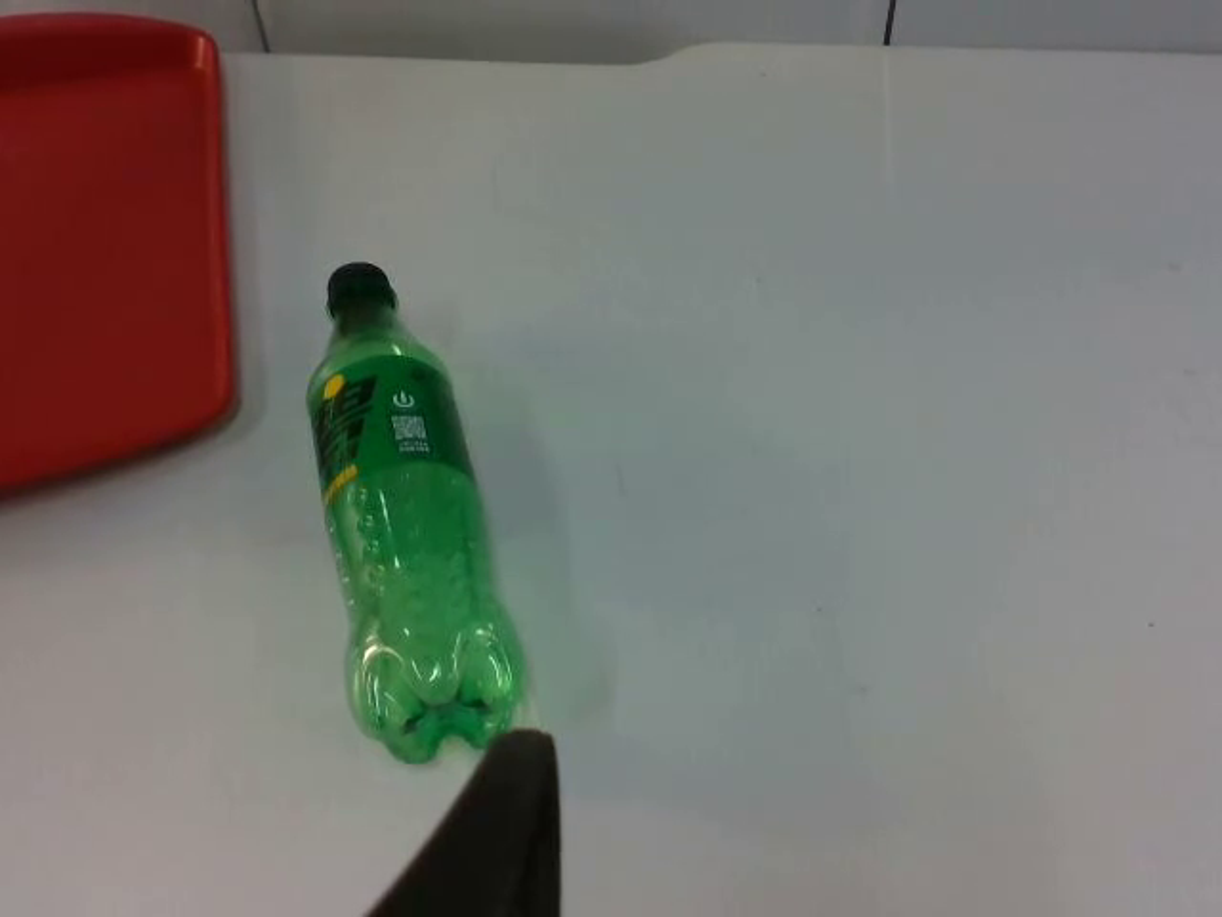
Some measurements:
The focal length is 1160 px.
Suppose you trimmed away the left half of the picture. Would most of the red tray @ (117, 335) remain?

no

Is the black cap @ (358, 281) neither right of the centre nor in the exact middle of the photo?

yes

